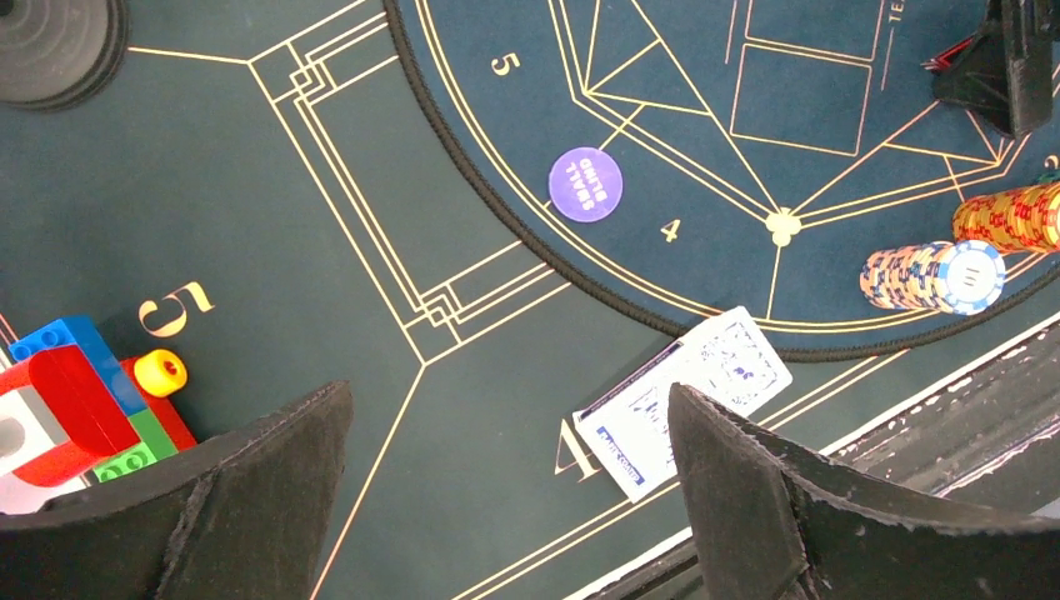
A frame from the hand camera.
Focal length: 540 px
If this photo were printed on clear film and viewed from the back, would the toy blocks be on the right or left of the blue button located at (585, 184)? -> right
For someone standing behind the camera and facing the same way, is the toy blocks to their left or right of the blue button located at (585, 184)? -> left
